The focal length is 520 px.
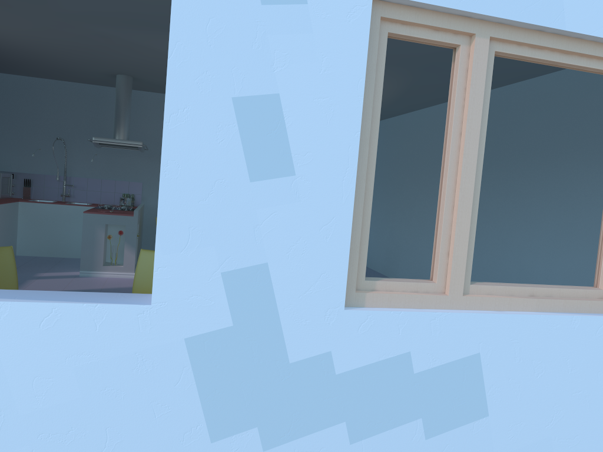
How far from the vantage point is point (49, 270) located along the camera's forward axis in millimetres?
6222

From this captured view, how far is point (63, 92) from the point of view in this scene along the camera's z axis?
7617 mm

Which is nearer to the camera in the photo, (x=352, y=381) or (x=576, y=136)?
(x=352, y=381)

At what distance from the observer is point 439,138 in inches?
267

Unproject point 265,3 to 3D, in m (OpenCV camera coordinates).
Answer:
(-0.13, -0.83, 1.95)

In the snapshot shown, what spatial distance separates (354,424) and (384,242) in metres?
6.21

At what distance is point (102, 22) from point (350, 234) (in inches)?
142

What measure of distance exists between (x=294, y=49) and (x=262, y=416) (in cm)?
144

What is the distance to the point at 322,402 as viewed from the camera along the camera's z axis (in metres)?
2.14

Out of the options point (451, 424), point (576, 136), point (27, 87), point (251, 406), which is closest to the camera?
point (251, 406)

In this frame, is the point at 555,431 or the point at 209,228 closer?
the point at 209,228

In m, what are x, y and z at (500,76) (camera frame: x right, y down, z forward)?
(2.00, -1.50, 5.24)

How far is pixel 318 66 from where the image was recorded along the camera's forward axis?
2018mm

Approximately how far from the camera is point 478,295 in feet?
7.75

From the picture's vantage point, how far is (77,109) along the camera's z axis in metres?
7.68

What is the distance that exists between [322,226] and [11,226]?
19.9 ft

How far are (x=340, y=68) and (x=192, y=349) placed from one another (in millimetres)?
1225

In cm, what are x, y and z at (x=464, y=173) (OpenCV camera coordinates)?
(71, -23, 228)

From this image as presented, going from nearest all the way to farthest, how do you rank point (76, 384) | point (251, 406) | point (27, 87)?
1. point (76, 384)
2. point (251, 406)
3. point (27, 87)

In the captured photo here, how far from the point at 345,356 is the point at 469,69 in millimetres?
1340

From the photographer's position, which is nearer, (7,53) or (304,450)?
(304,450)

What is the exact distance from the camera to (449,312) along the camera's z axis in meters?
2.25

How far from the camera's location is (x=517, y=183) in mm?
5094
